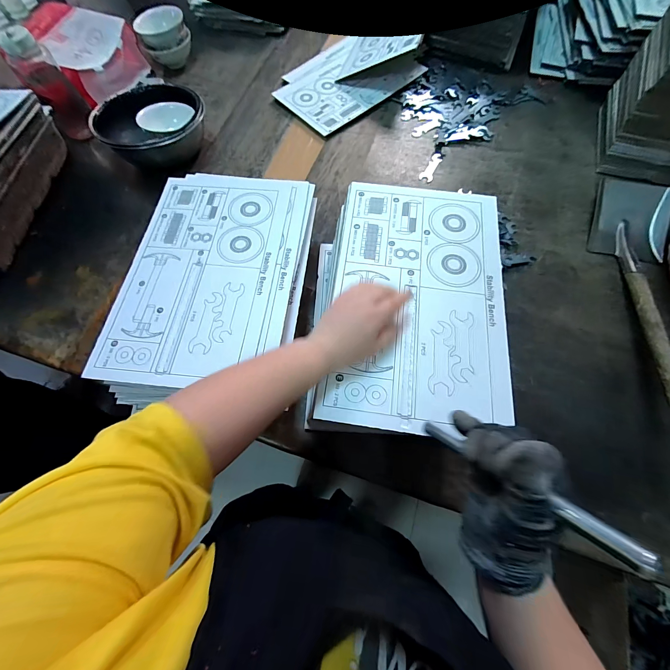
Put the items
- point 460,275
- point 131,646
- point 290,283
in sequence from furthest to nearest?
point 290,283
point 460,275
point 131,646

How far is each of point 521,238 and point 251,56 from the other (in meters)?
0.987

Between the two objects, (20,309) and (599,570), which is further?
(599,570)

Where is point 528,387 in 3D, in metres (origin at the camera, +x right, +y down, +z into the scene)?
(0.340, 0.092, 0.527)

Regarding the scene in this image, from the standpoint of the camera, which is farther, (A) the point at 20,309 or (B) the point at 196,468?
(A) the point at 20,309

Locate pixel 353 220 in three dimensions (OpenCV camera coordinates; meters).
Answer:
(0.027, -0.173, 0.452)

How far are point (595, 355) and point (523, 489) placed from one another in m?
0.483

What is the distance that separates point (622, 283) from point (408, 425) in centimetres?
58.3

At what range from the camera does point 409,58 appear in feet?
2.809

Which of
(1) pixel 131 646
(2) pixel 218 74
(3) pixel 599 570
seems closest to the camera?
(1) pixel 131 646

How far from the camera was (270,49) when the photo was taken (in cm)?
94.2

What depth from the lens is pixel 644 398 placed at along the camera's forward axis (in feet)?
1.613

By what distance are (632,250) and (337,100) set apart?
779 mm

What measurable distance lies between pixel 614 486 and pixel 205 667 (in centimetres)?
60.0

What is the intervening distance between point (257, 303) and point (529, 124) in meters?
0.868

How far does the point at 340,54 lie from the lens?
0.888 metres

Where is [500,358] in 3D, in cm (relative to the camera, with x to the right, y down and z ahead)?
(20.2, 2.9, 36.5)

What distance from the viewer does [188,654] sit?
13.1 centimetres

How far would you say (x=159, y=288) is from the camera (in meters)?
0.453

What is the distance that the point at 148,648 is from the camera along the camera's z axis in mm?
126

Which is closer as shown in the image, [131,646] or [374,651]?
[131,646]

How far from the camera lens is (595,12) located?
76.3cm

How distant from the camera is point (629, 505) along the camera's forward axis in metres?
0.454
